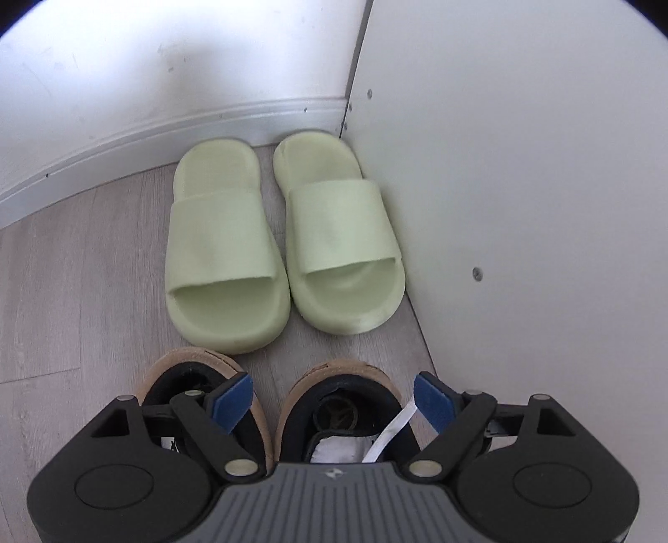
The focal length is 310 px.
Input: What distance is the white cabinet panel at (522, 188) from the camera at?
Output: 0.15 meters.
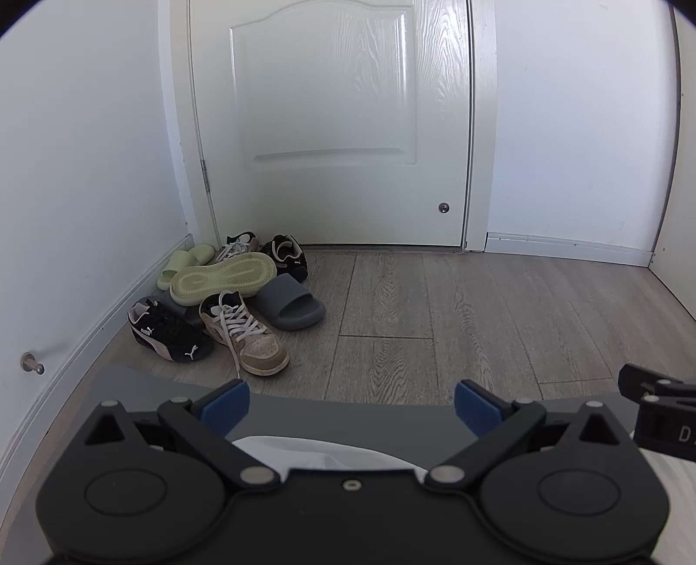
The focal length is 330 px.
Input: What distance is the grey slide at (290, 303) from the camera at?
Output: 0.69 meters.
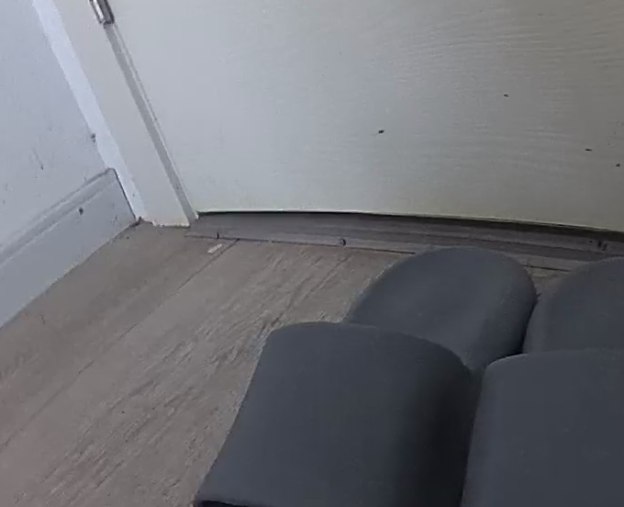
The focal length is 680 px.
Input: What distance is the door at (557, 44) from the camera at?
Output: 0.36 meters.
